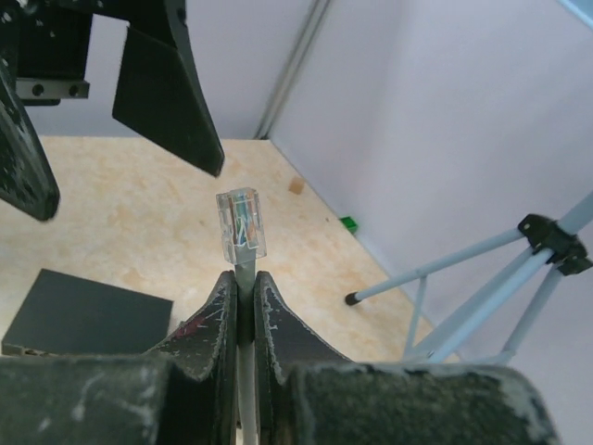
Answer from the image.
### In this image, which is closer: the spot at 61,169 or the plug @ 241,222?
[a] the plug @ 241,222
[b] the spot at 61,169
a

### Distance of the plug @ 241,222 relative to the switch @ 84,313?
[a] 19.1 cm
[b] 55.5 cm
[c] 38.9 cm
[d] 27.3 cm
c

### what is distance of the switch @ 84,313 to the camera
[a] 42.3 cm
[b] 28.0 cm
a

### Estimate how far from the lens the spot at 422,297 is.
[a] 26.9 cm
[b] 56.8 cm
b

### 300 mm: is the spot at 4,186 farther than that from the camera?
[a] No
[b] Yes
a

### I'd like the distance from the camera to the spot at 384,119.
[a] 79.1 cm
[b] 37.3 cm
a

